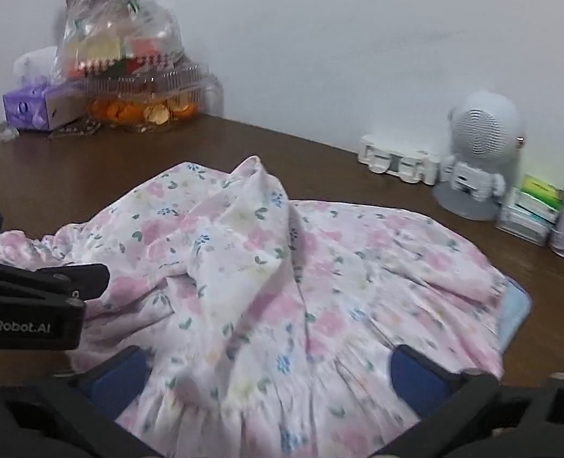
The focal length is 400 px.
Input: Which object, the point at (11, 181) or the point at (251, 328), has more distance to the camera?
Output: the point at (11, 181)
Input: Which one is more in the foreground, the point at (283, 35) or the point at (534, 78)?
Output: the point at (534, 78)
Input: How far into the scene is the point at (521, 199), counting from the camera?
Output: 37.5 centimeters
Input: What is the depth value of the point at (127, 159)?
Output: 48.9 centimeters
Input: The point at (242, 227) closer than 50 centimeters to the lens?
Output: yes
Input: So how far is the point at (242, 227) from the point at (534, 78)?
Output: 36.5 centimeters
